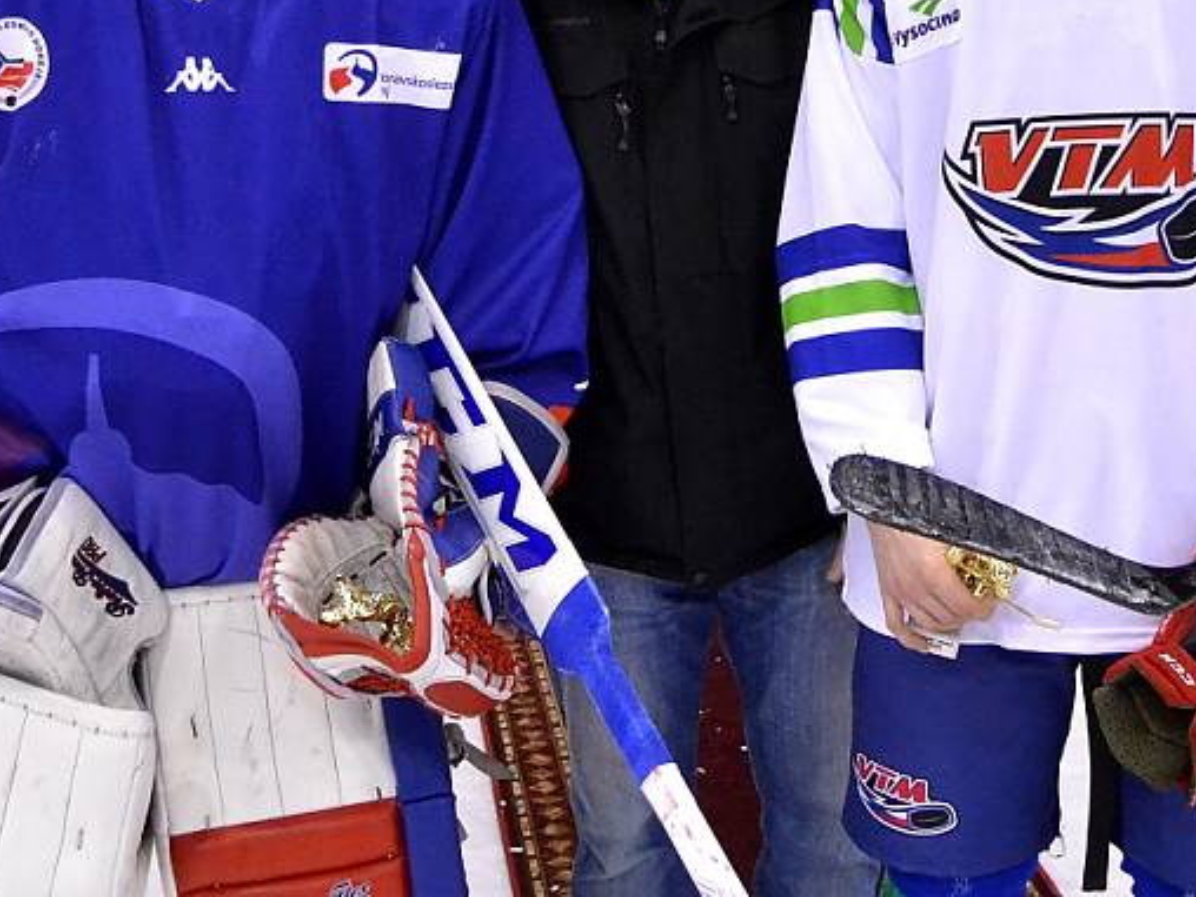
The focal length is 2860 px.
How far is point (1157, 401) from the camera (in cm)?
266.7
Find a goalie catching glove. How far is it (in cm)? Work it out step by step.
Pixel: (391, 570)
Edges: (377, 344), (396, 693)
Span in pixels = √((396 - 377)² + (693 - 344)²) = 350 px
Real span ≈ 31.2 cm
Distance from the camera = focal length × real span / span in pixels = 2860 × 31.2 / 350 = 254.9 cm
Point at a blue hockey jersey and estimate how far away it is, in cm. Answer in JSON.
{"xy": [130, 194], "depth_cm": 259.0}
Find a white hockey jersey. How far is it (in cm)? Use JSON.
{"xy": [1091, 187], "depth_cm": 264.8}
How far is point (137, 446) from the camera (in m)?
2.623
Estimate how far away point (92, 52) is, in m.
2.596
